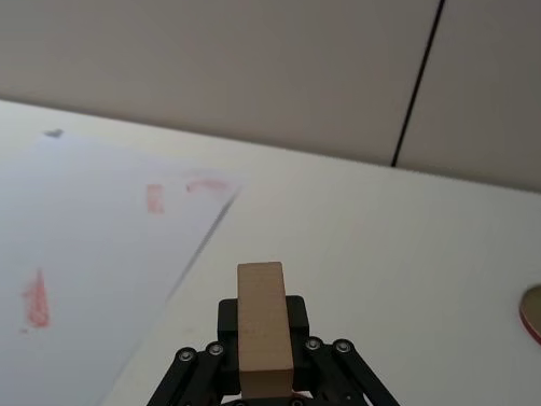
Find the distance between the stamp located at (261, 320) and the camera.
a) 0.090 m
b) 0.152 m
b

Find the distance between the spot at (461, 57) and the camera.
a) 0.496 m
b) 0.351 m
b

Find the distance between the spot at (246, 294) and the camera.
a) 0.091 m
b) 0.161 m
b

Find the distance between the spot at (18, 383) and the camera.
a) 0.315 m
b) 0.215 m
b

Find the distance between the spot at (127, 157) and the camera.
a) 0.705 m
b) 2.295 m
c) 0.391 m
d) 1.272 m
c

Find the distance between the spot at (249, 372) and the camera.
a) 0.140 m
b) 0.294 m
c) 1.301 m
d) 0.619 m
a

